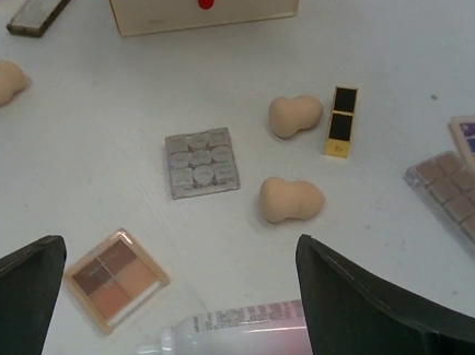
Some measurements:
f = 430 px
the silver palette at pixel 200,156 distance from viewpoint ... 417 mm
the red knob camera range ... 510 mm
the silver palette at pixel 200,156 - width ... 62 mm
